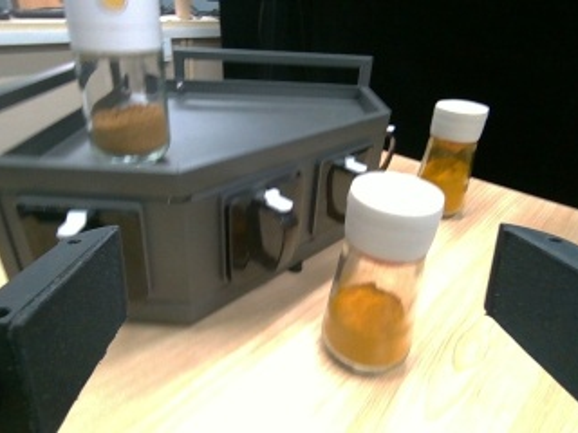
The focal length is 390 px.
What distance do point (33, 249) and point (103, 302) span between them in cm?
25.5

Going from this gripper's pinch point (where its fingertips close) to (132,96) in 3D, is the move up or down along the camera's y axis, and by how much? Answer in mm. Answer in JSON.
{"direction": "up", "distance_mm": 93}

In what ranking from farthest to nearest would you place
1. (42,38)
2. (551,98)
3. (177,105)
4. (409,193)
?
(42,38)
(551,98)
(177,105)
(409,193)

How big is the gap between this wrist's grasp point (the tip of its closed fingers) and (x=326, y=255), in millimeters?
355

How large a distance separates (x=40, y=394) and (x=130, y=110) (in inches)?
9.76

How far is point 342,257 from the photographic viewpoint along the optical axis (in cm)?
30.4

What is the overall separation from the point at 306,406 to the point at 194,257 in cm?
14.2

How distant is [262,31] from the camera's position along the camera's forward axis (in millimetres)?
1479

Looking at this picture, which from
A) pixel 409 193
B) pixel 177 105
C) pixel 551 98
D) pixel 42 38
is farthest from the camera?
pixel 42 38

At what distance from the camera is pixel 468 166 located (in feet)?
1.748

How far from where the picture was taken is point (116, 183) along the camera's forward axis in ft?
0.889

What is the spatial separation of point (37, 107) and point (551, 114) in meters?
1.516

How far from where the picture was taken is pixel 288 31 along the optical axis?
1.497 m

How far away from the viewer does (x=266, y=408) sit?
28.6 centimetres

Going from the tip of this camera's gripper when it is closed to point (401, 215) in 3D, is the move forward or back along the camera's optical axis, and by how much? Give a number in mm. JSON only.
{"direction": "forward", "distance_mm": 141}

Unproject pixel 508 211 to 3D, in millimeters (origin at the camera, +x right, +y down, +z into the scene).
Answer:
(320, -7, 594)

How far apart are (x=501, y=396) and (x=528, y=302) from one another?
273mm

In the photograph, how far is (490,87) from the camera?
997 mm

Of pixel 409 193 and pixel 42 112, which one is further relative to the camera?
pixel 42 112

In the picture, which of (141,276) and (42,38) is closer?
(141,276)

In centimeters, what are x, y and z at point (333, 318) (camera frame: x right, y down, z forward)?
(3.5, 8.2, 31.9)

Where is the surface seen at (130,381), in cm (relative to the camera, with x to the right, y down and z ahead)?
(-12.3, 12.8, 29.5)

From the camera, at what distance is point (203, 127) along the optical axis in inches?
15.70

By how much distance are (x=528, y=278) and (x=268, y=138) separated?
1.038 feet

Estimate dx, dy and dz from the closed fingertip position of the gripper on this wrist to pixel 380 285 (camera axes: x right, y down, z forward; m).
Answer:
(0.063, 0.043, 0.174)

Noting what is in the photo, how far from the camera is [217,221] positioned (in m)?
0.316
